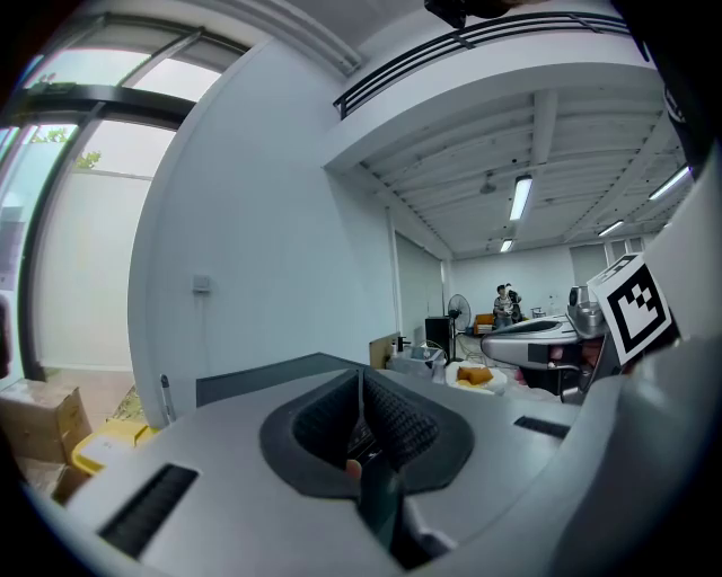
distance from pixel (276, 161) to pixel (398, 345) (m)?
About 2.27 meters.
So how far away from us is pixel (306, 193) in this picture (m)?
About 1.30 meters.
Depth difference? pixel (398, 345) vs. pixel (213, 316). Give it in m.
About 1.28 meters.
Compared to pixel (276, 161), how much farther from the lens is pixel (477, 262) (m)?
About 4.04 meters.
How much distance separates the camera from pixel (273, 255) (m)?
About 1.06 meters.
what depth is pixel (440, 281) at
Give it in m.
About 5.08 meters.
